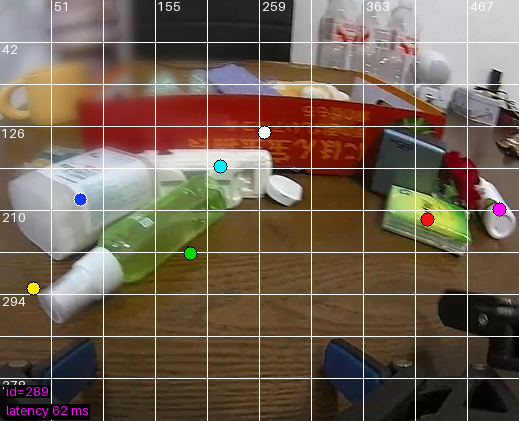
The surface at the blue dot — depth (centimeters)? ~18.3 centimetres
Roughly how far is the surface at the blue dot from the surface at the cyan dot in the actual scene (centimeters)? ~9.8 centimetres
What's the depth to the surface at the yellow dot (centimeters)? ~17.2 centimetres
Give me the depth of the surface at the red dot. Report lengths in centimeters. ~23.6 centimetres
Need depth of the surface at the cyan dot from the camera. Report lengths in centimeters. ~24.6 centimetres
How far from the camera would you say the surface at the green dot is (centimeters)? ~21.2 centimetres
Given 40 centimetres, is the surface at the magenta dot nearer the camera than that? yep
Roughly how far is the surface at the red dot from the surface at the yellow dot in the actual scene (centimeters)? ~25.8 centimetres
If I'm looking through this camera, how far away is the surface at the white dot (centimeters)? ~29.0 centimetres
